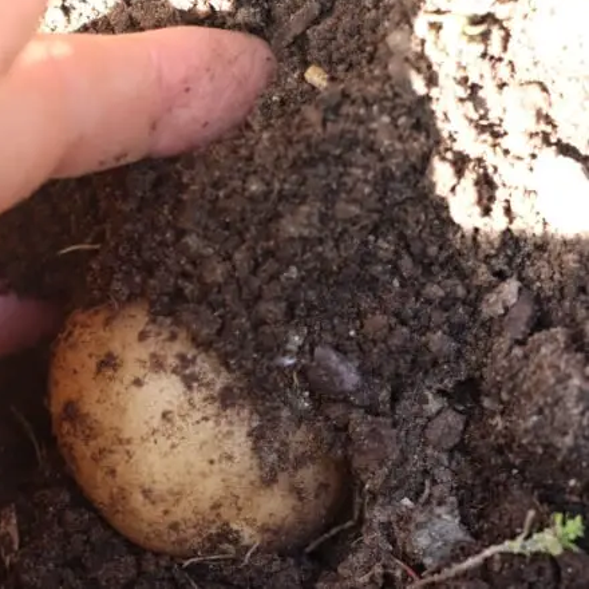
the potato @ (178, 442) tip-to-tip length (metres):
0.06
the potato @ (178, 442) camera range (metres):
0.31
